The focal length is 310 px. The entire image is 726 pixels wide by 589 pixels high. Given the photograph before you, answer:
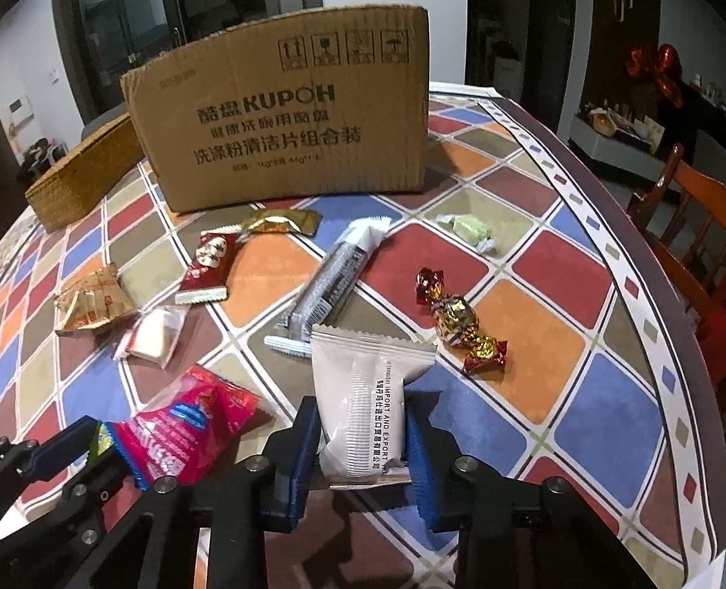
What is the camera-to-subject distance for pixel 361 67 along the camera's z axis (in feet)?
0.529

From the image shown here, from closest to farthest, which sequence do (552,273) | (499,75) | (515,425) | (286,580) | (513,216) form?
1. (286,580)
2. (515,425)
3. (552,273)
4. (513,216)
5. (499,75)

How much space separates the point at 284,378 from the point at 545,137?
0.436 m

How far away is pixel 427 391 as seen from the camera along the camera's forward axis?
13.9cm

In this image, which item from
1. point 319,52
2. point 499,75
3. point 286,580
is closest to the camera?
point 286,580

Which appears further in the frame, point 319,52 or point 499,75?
point 499,75

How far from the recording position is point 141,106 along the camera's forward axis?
6.49 inches

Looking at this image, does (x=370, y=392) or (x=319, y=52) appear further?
(x=319, y=52)

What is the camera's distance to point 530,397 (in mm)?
132

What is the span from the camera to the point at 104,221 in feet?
0.953

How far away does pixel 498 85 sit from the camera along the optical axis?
2558 mm

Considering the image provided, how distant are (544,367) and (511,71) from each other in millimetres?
3591

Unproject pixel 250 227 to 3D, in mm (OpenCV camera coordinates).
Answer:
(-82, -50, 217)

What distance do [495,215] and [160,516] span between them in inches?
10.13

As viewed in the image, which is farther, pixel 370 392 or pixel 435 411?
pixel 435 411

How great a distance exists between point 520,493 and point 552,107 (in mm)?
3134

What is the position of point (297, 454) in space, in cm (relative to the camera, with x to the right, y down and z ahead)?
(-1.8, 4.4, 7.6)

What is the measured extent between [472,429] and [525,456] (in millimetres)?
30

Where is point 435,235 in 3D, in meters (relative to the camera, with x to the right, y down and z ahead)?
(0.050, -0.041, 0.209)

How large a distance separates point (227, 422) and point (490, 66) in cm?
369.7

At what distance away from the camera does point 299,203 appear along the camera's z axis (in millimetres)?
246

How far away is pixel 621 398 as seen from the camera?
0.123 meters

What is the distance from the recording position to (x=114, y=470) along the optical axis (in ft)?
0.302
